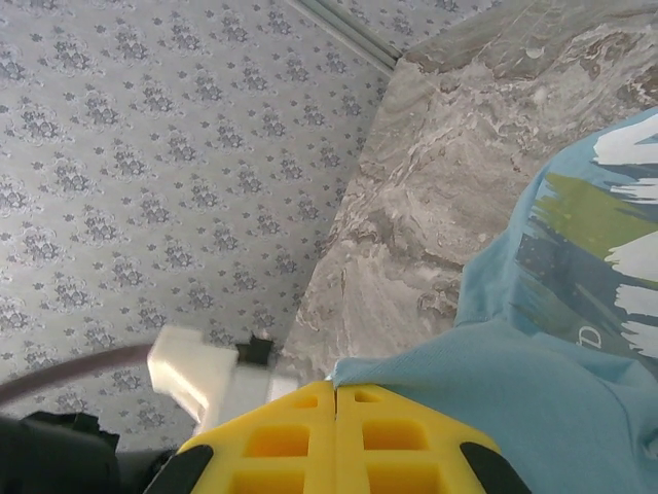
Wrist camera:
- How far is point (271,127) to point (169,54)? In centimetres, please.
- My estimate is 20.6 centimetres.
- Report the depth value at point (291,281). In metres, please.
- About 0.806 metres.
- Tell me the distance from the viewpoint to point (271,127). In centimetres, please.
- I'd say 75.1 centimetres.
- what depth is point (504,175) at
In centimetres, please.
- 44.4 centimetres.
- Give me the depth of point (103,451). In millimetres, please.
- Around 173 millimetres.
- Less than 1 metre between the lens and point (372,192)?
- yes
